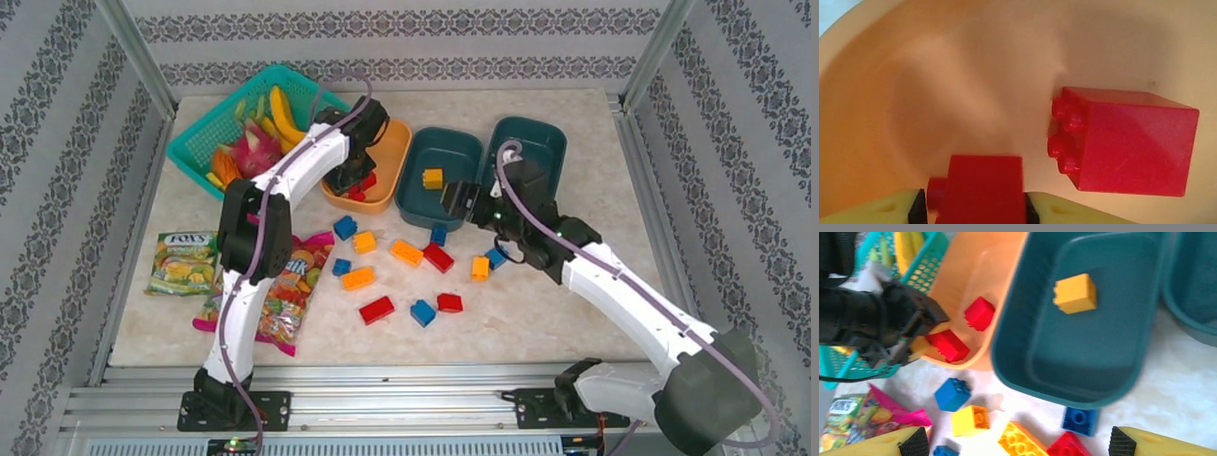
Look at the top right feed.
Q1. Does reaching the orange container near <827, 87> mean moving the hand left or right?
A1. Pretty sure it's left.

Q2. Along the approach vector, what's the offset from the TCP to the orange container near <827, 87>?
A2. Still 5 millimetres.

